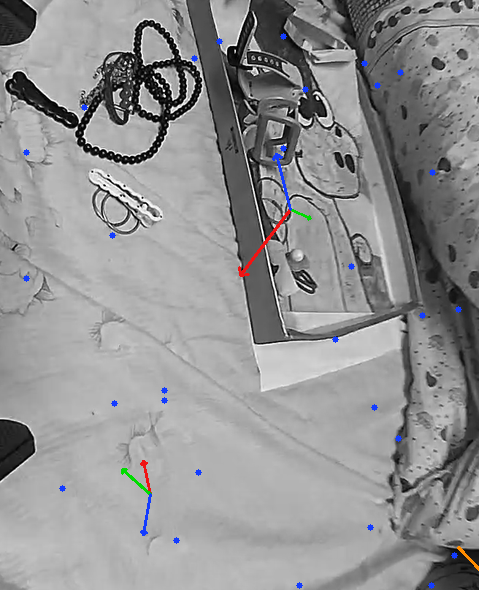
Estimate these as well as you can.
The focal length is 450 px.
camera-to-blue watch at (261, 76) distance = 15 inches
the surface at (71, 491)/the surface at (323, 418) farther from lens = the surface at (323, 418)
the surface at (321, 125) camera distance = 19 inches
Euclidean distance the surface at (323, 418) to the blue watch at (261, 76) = 12 inches
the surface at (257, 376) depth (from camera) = 14 inches
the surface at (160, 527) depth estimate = 10 inches
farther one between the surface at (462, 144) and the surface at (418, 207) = the surface at (418, 207)
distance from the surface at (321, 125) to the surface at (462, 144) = 7 inches
